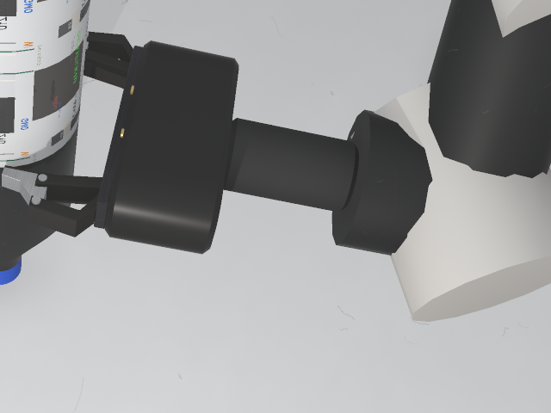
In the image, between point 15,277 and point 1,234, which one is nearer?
point 1,234

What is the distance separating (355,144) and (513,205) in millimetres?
100

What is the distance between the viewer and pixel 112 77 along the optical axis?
56.6 centimetres

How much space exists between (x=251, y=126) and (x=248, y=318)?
181mm

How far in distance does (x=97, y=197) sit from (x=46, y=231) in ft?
0.29

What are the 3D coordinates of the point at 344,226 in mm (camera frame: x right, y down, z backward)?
(40, 12, -545)

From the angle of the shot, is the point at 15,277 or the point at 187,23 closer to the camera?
the point at 15,277

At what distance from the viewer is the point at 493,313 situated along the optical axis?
684 mm

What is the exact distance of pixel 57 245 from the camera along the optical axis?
2.219 feet

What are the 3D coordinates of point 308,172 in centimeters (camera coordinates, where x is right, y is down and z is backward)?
(1.8, -1.9, -53.3)

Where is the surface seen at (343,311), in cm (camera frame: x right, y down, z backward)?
(4.8, 7.5, -67.5)

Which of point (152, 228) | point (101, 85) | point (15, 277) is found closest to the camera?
point (152, 228)

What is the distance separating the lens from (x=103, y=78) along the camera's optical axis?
569 millimetres

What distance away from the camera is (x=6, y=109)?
1.548 feet

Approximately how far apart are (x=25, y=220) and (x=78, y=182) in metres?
0.07

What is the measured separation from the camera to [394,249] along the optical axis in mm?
543

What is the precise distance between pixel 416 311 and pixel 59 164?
8.51 inches

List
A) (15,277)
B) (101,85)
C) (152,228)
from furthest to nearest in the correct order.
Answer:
1. (101,85)
2. (15,277)
3. (152,228)

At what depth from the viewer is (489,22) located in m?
0.49

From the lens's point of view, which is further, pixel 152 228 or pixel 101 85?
pixel 101 85

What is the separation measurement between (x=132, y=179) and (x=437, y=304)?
184 millimetres

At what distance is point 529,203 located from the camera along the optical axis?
1.684ft

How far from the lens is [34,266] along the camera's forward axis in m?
0.67
